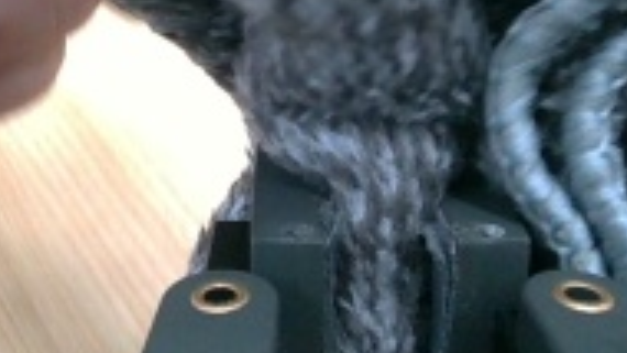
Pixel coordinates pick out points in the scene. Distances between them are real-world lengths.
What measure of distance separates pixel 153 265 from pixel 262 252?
175 mm

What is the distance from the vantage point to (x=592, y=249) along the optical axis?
87 mm

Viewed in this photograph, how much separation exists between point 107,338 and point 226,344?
0.18 metres

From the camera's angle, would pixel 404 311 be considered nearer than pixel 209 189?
Yes

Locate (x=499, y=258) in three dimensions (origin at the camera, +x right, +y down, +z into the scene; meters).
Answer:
(0.020, 0.009, 0.079)

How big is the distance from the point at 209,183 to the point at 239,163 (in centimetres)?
1.4

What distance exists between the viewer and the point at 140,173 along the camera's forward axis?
27.1cm

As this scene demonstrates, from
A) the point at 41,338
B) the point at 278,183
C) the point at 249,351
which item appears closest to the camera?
the point at 249,351

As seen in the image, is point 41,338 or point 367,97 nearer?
point 367,97

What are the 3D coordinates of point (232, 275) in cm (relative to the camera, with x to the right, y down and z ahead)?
(-0.9, 1.0, 7.7)

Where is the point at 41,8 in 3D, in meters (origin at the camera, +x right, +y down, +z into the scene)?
(-0.046, -0.028, 0.118)

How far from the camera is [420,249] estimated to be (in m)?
0.09

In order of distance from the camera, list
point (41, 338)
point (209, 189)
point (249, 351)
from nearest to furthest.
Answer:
point (249, 351), point (41, 338), point (209, 189)

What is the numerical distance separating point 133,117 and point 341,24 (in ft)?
0.74

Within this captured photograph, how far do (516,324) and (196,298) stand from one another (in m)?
0.03

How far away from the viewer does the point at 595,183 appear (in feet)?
0.28

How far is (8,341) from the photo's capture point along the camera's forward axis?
0.762ft

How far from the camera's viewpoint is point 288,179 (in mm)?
89

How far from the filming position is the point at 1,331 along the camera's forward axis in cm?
23.5

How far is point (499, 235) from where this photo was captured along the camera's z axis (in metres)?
0.08

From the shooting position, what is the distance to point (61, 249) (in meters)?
0.25

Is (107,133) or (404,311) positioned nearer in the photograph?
(404,311)
